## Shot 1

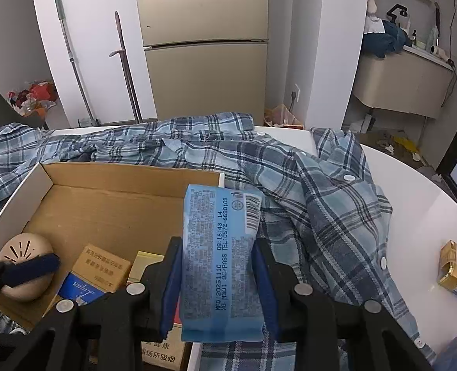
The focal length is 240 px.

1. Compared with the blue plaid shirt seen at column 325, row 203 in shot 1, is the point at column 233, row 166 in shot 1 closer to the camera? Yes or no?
No.
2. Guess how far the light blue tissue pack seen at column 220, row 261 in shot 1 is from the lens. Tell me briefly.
Maybe 10.8 centimeters.
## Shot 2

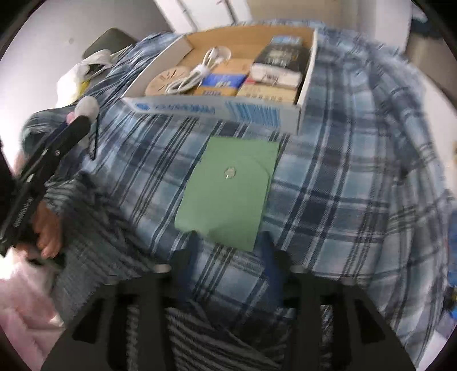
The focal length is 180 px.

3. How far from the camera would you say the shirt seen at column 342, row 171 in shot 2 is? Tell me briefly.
I'd estimate 12.3 centimeters.
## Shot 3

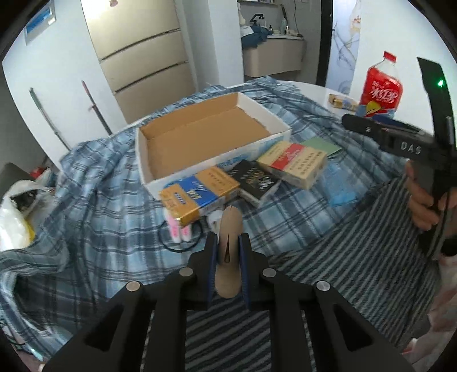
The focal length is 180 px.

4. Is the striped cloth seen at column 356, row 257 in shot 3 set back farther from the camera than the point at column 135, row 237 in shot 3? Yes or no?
No.
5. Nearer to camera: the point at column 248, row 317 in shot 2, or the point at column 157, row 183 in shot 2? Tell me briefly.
The point at column 248, row 317 in shot 2 is nearer.
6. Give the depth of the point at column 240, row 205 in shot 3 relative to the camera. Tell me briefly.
About 23.2 centimeters from the camera.
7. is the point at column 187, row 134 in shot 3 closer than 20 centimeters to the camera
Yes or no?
No.
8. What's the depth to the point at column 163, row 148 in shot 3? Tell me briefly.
Estimated at 31.6 centimeters.
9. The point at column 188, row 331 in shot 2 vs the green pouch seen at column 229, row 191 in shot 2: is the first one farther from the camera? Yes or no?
No.
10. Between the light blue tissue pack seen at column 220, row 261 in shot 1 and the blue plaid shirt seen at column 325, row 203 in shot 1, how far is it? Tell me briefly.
About 12.7 centimeters, straight-line.
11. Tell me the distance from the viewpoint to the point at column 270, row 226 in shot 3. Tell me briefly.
21.1 centimeters from the camera.
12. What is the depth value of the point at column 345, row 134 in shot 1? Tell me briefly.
Maybe 31.9 centimeters.
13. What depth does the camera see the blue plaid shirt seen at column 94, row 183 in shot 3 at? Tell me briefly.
Roughly 26.1 centimeters from the viewpoint.
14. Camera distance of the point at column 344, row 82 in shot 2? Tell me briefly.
I'd estimate 14.8 centimeters.
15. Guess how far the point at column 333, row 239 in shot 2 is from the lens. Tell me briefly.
Somewhere near 11.1 centimeters.
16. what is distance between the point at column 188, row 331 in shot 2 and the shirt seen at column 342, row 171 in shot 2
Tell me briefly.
That's roughly 17.0 centimeters.
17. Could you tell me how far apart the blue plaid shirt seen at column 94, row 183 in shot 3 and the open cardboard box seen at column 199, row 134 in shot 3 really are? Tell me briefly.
Around 23.0 centimeters, point to point.
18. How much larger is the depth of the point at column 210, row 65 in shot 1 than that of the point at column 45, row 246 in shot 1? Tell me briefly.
That's about 73.6 centimeters.
